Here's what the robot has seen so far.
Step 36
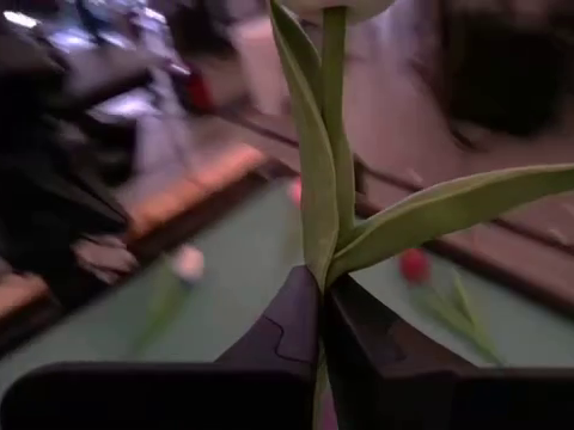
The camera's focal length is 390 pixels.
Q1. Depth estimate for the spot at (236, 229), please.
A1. 23.0in

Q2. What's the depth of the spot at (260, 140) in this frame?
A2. 105.6in

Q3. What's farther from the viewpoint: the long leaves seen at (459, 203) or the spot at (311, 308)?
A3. The long leaves seen at (459, 203)

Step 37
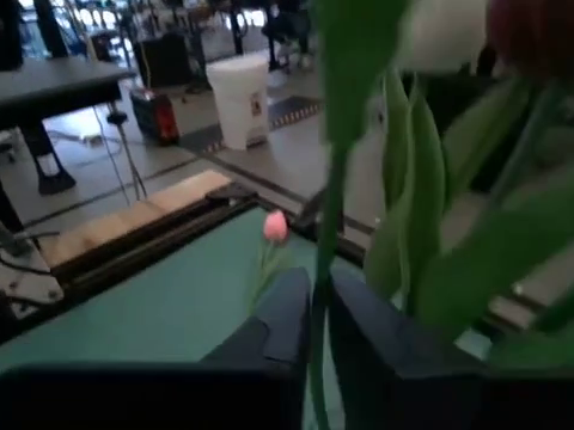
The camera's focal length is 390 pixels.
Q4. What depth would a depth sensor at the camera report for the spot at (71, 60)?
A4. 42.5in

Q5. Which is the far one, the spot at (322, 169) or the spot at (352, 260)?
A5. The spot at (322, 169)

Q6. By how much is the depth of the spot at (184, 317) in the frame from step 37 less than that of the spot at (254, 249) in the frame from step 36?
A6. 5.1in

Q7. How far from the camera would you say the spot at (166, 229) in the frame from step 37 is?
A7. 21.7in

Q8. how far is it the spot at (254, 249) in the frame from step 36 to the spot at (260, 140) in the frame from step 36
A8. 87.1in

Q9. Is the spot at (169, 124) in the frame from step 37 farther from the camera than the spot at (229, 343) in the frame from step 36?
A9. Yes

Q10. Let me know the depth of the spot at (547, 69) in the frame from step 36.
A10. 73.6in

